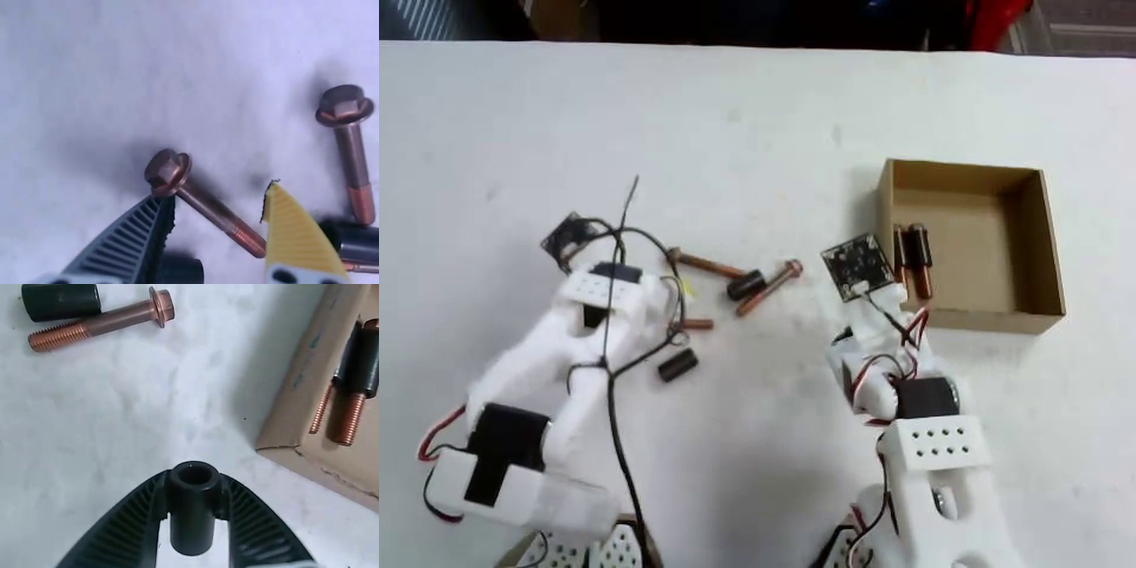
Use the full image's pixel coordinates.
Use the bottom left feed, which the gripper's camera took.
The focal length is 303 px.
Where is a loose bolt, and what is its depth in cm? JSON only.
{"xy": [100, 324], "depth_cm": 15.0}
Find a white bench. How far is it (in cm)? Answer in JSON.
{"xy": [124, 419], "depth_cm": 15.8}
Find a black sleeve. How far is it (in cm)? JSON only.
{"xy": [192, 519], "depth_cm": 12.2}
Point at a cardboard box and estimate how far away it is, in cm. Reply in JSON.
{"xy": [292, 385], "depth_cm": 15.5}
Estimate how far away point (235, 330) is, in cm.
17.1
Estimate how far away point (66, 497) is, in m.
0.150
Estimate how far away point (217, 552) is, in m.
0.161
